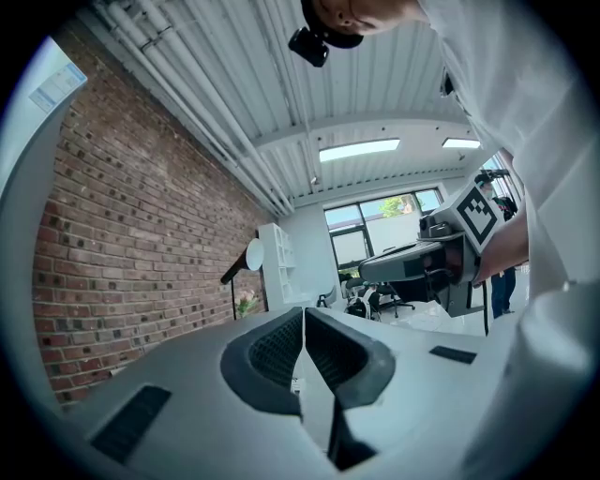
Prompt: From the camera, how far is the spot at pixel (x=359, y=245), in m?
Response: Somewhere near 3.425 metres.

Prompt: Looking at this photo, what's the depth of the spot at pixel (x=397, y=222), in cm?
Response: Somewhere near 328.7 centimetres.

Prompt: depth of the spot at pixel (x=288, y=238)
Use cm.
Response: The spot at pixel (x=288, y=238) sits about 288.5 centimetres away.

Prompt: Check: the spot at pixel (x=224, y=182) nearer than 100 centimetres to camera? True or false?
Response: False.

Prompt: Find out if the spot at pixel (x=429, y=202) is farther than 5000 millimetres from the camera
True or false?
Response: False.

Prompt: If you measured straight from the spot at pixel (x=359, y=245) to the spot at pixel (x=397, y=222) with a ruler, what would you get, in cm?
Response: Around 118.8 centimetres, point to point.

